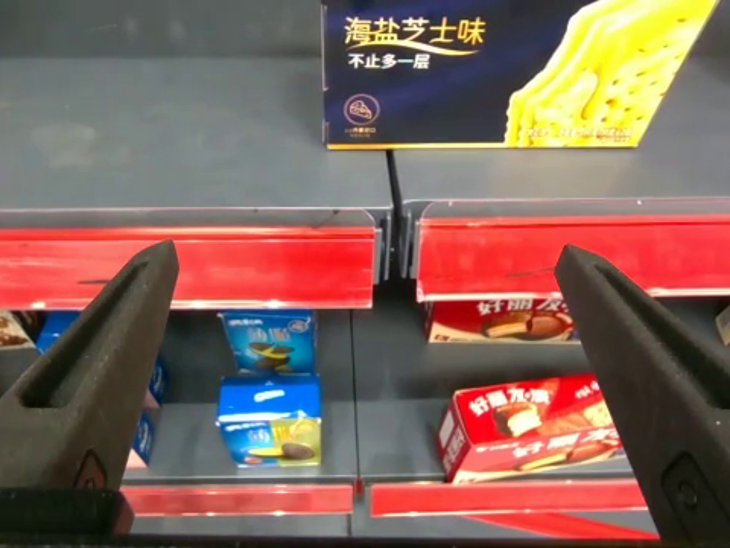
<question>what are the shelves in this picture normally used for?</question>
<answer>holding and displaying products</answer>
<question>what depth is the shelf at [231, 251] at
Round it. Say it as you would aloud.</question>
<answer>twenty-two centimetres</answer>
<question>Find the distance between the shelf at [231, 251] and the spot at pixel [280, 210]. Round it. Say it as you would aloud.</question>
<answer>three centimetres</answer>
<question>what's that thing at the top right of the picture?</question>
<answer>it's a dark blue snack box with a picture of yellow crackers on it.</answer>
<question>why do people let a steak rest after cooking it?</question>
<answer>so it keeps more of its juices</answer>
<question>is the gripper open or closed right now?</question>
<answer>the gripper is open, with its two fingers spread wide apart.</answer>
